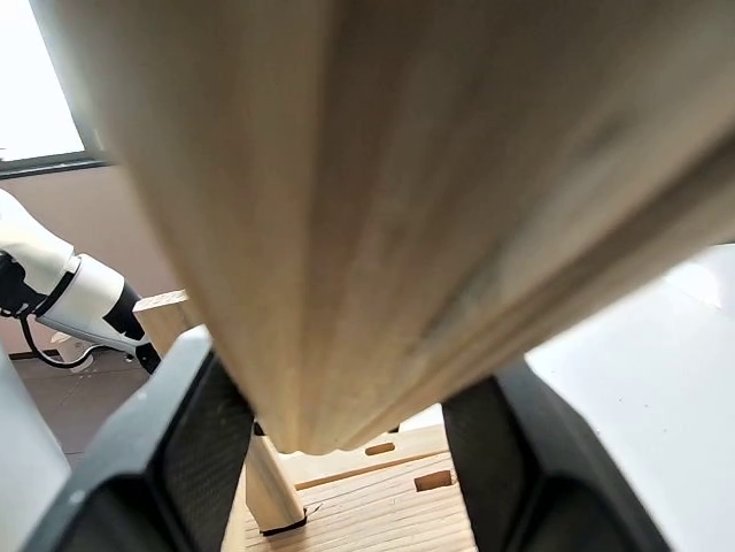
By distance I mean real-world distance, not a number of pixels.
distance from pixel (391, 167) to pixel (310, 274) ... 2.7 cm
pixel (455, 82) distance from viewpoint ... 7.6 cm
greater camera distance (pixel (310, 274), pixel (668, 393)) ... pixel (668, 393)
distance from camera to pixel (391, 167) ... 6.8 cm
